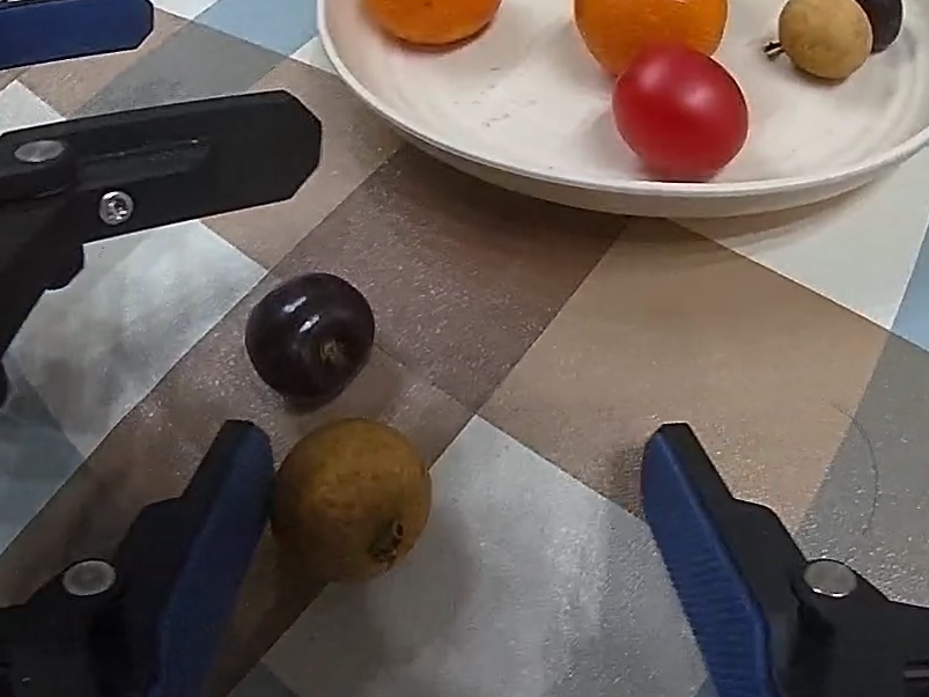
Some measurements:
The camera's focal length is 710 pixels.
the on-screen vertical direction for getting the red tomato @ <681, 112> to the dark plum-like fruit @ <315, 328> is down
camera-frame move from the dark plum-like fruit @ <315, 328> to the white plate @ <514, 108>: 46 mm to the right, 59 mm up and 58 mm forward
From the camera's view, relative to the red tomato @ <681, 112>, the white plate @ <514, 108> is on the left.
